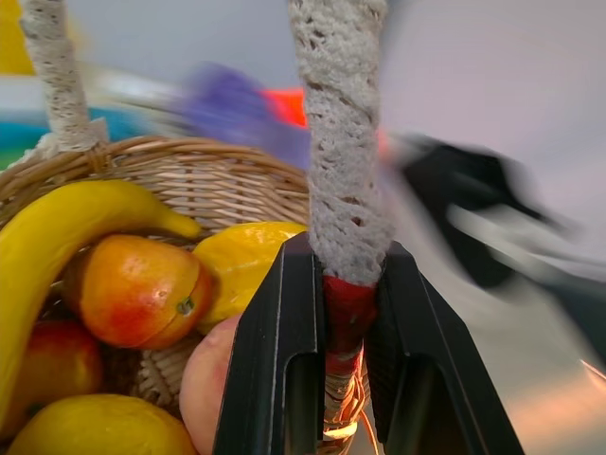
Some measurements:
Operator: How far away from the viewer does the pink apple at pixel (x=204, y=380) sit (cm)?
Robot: I'd say 15.0 cm.
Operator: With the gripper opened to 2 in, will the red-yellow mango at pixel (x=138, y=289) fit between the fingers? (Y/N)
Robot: N
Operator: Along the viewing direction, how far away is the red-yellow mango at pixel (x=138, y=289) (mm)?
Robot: About 180 mm.
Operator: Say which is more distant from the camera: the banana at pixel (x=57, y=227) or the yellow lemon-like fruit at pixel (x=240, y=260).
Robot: Probably the yellow lemon-like fruit.
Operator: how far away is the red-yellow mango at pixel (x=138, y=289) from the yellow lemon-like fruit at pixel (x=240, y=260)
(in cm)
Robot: I'd say 5.7 cm.
